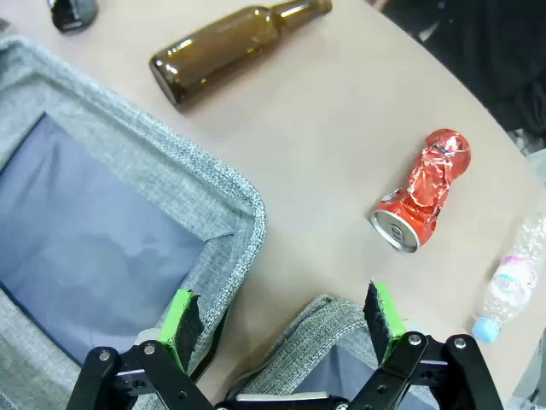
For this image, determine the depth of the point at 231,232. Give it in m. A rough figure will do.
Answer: about 0.24 meters
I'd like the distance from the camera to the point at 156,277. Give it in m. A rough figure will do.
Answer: about 0.24 meters
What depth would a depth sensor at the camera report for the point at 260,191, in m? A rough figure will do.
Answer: about 0.27 meters
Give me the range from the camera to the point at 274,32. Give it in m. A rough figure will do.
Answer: about 0.25 meters
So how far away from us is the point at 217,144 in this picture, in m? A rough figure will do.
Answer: about 0.27 meters
